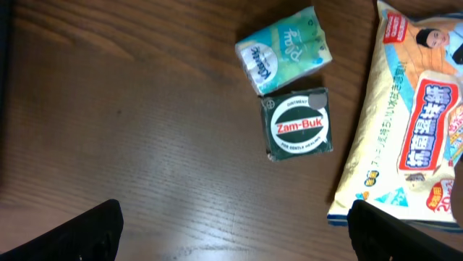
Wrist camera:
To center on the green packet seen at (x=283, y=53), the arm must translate right.
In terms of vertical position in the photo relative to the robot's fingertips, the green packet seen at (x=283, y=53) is further up.
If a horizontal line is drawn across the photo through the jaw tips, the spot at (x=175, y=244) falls below it.
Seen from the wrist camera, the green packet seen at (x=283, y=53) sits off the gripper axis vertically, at 43 mm up.
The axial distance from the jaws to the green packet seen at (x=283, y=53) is 141 mm.
